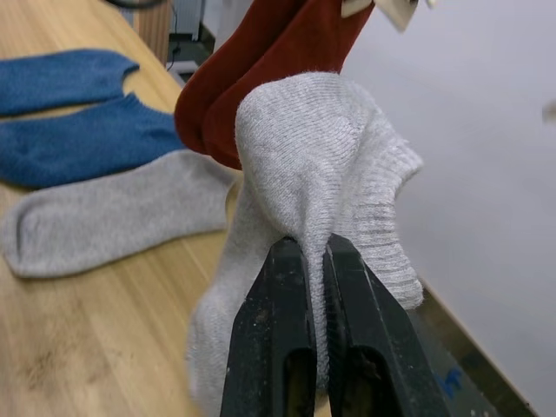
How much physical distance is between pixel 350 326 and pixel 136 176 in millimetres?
279

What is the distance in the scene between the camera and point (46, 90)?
1.104 feet

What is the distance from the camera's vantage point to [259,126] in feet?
0.333

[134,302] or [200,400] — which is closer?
[200,400]

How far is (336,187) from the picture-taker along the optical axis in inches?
3.80

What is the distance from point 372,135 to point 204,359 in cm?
9.8

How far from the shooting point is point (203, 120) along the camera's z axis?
255 millimetres

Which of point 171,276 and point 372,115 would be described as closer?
point 372,115

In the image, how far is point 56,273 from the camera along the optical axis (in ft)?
0.741

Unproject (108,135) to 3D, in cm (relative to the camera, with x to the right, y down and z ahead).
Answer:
(-16.2, -6.8, 31.9)

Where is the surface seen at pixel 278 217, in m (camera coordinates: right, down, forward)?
(0.000, 0.003, 0.093)

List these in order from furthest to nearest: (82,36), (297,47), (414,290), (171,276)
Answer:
(82,36), (171,276), (297,47), (414,290)

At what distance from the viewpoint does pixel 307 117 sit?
10.7 cm

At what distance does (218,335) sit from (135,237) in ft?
0.560

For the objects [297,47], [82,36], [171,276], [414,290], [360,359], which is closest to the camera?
[360,359]

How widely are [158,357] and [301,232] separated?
0.595 feet

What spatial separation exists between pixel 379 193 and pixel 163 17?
1.558 feet

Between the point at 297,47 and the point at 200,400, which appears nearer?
the point at 200,400

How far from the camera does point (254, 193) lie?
107 mm

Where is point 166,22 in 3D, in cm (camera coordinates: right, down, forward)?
(-15.7, -25.8, 46.8)

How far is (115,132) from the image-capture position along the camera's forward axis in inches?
12.77

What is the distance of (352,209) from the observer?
10.3 cm

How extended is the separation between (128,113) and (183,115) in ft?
0.419
